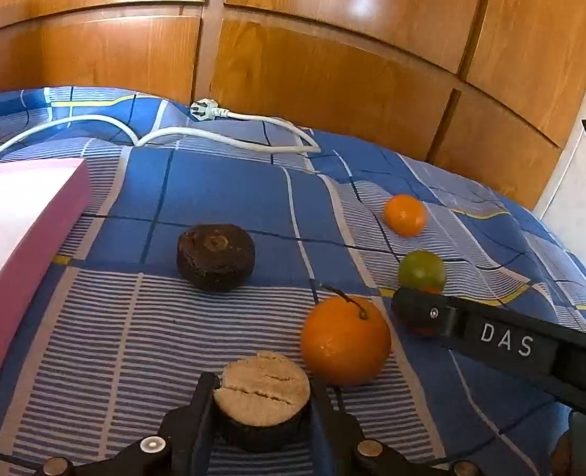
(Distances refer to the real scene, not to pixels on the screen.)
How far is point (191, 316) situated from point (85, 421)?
67 millimetres

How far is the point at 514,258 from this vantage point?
28.6 cm

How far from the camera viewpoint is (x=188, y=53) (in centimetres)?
36.3

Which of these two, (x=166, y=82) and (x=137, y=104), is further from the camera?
(x=166, y=82)

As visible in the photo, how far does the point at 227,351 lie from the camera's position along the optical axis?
0.13 metres

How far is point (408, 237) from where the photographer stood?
0.26 metres

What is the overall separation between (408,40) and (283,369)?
19.13 inches

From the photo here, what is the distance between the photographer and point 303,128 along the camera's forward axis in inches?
17.00

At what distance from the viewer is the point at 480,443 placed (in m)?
0.12

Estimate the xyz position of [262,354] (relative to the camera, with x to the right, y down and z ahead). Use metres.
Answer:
(-0.010, 0.041, 0.109)

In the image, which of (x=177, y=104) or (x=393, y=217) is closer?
(x=393, y=217)

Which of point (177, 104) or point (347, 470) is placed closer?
point (347, 470)

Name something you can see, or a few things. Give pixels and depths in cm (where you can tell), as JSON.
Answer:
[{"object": "stem", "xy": [362, 313], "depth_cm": 12.6}, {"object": "whole dark fruit", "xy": [216, 257], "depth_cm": 15.1}, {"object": "white power cord", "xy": [209, 133]}]

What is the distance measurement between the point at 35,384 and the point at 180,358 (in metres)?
0.06

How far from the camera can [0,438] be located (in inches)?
2.42

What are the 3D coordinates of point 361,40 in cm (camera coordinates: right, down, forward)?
(10.1, -28.2, 39.3)

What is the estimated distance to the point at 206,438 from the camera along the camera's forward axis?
76mm

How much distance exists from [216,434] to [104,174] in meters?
0.20
